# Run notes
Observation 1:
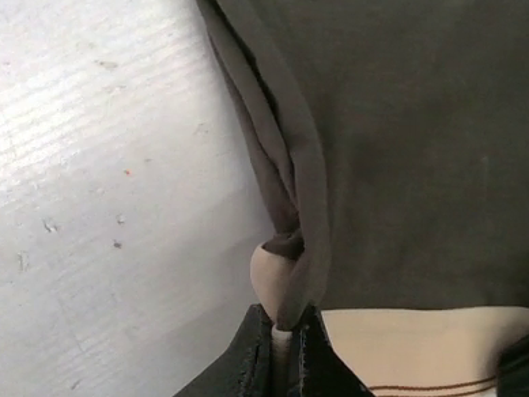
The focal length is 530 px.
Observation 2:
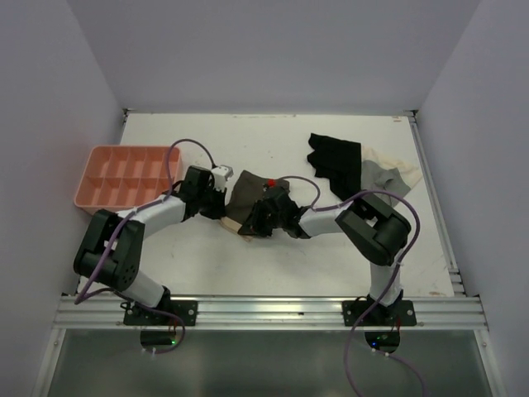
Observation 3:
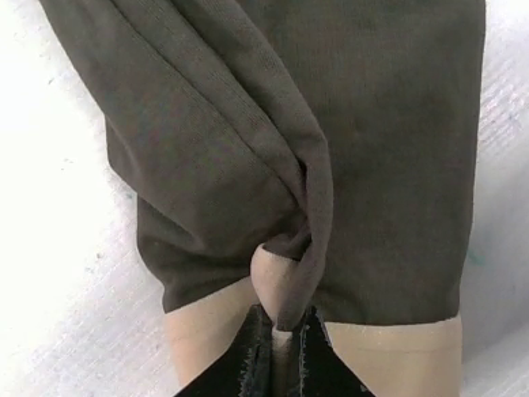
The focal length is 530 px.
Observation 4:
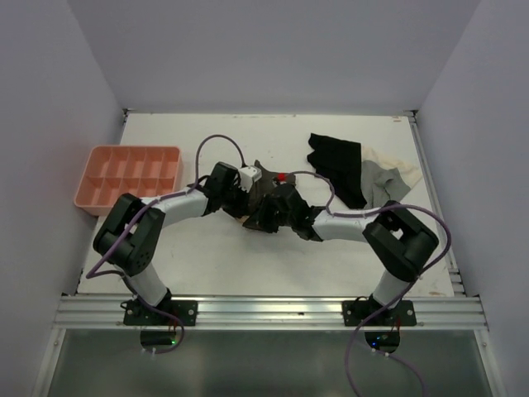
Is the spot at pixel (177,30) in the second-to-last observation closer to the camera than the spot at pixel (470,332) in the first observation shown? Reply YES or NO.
YES
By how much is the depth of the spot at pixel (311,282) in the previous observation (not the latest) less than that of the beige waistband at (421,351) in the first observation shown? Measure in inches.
1.0
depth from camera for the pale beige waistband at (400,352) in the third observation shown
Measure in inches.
6.0
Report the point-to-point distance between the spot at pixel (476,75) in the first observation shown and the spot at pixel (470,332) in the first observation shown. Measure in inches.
3.2
